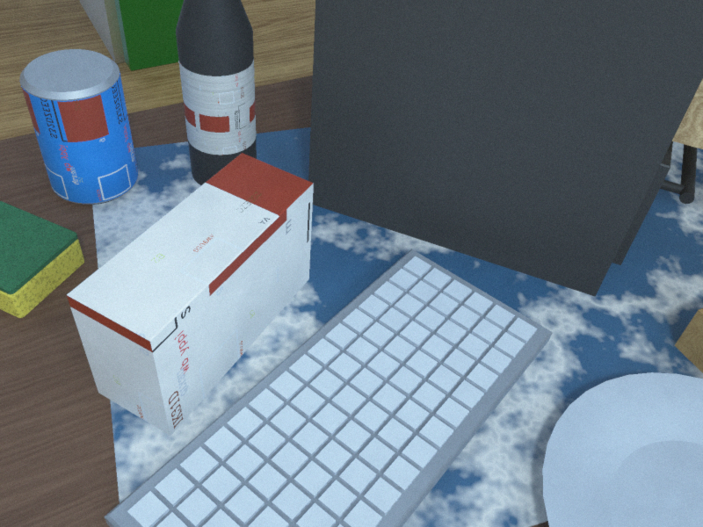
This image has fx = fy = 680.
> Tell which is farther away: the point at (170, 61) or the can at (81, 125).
The point at (170, 61).
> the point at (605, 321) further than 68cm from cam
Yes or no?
No.
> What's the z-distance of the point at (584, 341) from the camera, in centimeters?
About 51.6cm.
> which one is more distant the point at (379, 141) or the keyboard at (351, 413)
The point at (379, 141).
